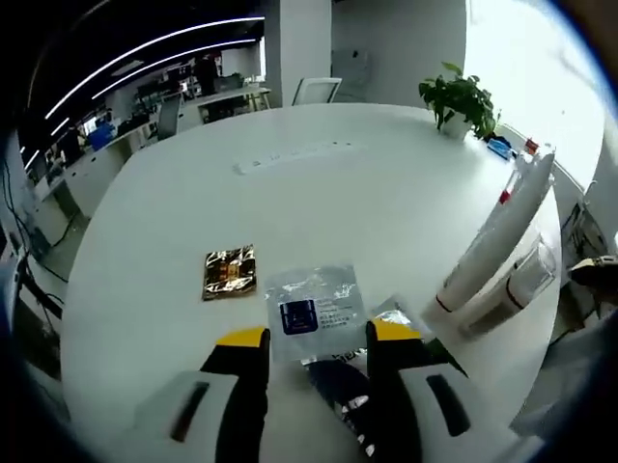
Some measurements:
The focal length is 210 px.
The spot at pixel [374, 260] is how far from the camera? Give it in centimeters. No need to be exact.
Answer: Roughly 23 centimeters from the viewpoint.
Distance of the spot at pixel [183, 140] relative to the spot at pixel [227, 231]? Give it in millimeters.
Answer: They're about 604 millimeters apart.
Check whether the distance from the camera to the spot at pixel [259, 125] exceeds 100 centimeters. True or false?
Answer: false
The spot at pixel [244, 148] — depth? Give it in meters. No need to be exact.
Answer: I'd say 0.47 meters.
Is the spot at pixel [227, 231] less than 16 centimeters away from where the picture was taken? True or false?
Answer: false
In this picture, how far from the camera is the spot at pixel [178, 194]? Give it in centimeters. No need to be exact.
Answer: The spot at pixel [178, 194] sits about 33 centimeters away.
